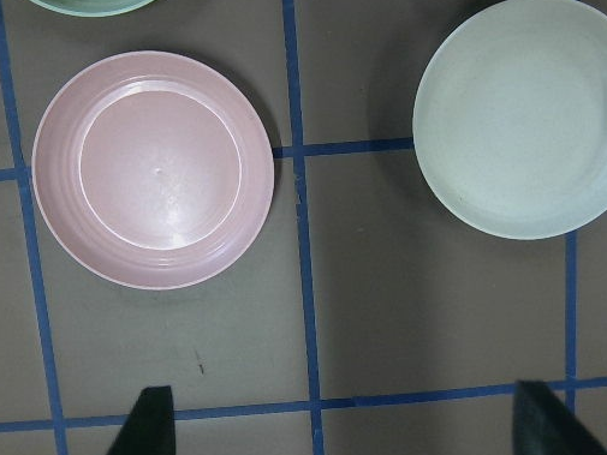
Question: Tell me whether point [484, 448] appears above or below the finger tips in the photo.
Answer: below

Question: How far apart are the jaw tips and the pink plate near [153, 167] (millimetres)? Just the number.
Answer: 368

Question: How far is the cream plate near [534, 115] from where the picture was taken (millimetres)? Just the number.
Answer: 482

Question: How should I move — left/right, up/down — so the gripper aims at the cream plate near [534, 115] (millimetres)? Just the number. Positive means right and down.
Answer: [191, -90]

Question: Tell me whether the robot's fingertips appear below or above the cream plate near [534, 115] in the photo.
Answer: below

